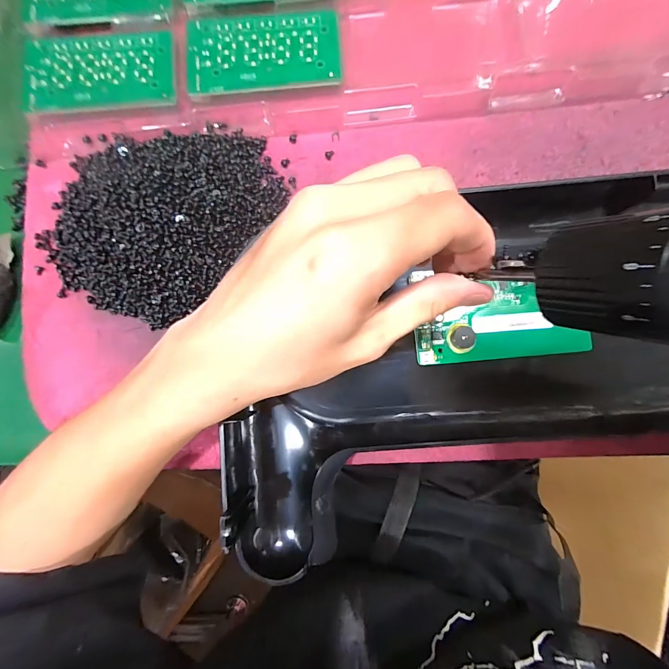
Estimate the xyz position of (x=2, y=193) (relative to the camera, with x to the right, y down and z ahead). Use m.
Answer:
(-0.244, -0.103, 0.251)

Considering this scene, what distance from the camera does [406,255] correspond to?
0.355 ft

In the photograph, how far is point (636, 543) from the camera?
1.490 ft

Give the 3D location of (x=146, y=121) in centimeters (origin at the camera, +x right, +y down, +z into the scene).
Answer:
(-12.8, -14.5, 23.3)

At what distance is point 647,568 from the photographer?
440 millimetres

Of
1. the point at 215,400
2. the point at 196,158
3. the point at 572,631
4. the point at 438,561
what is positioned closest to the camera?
the point at 215,400

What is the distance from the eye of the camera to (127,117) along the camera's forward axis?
23.4cm

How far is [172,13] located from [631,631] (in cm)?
80.7

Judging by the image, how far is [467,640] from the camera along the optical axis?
0.278 metres

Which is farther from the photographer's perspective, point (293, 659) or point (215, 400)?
point (293, 659)

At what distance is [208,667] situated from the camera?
0.738ft

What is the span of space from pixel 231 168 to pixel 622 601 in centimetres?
68.6

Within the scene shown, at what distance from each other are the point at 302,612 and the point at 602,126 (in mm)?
422

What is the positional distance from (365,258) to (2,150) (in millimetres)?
306

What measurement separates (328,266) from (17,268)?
0.263m

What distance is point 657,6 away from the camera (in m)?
0.239

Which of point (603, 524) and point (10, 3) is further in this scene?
point (603, 524)

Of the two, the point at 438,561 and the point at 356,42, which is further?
the point at 438,561

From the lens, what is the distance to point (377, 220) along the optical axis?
0.107 m

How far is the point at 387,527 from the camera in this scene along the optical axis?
1.172 feet

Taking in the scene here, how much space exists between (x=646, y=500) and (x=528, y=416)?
0.406 meters

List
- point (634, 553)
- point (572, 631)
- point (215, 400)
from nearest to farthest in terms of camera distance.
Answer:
point (215, 400), point (572, 631), point (634, 553)

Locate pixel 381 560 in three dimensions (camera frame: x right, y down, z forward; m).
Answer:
(0.048, 0.228, 0.346)
